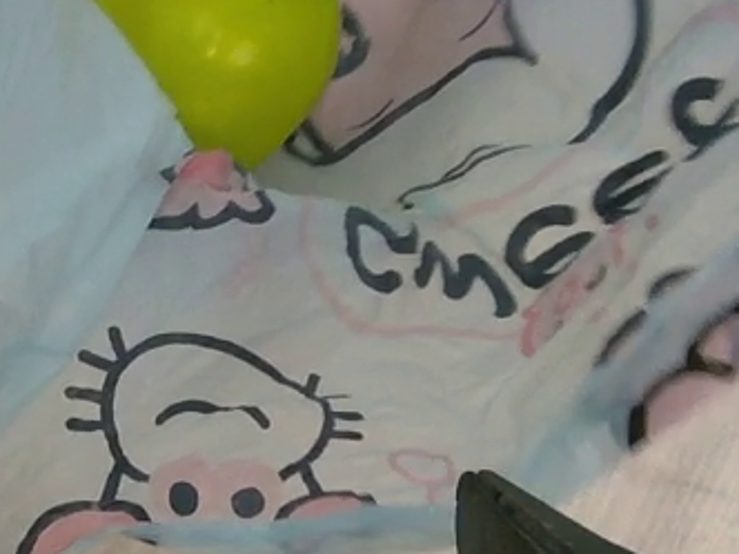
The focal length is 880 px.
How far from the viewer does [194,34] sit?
0.726 feet

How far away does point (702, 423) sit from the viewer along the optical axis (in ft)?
1.10

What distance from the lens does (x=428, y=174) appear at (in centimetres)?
30.5

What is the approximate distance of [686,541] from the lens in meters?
0.34

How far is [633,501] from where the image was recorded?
0.33 m

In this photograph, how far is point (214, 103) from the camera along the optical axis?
227mm

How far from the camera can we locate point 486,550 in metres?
0.13

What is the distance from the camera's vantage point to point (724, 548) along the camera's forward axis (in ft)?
1.12

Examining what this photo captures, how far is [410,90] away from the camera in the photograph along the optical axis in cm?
30.1
